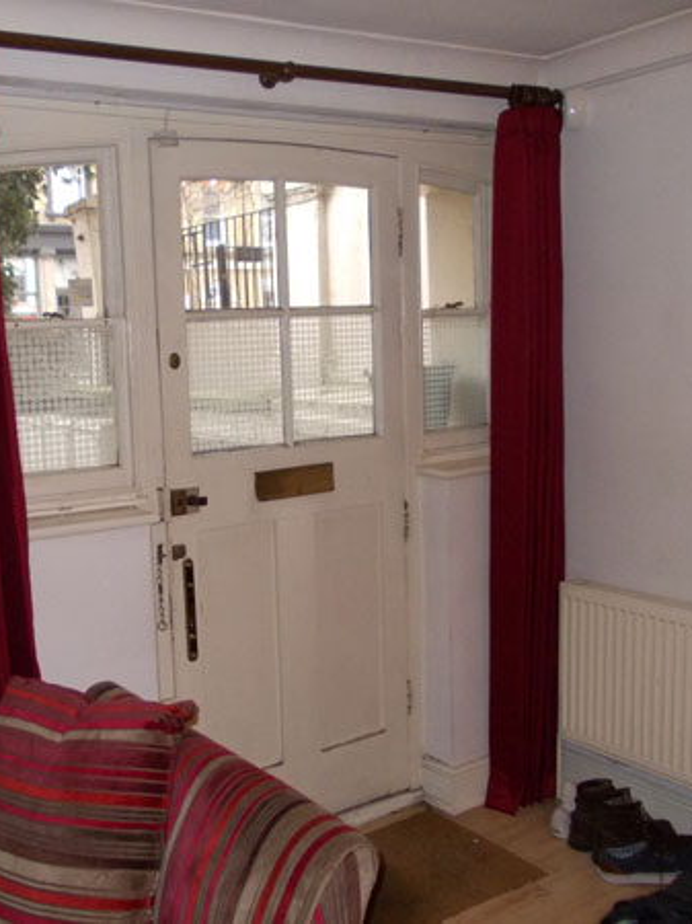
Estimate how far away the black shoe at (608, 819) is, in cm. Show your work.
Edges: (570, 817), (650, 817)
Actual span across the line of sight ≈ 23.7 cm
Span in pixels = 650 - 570 = 80 px
Focal length ≈ 990 px
Depth = focal length * actual span / span in pixels = 990 * 23.7 / 80 = 293.3 cm
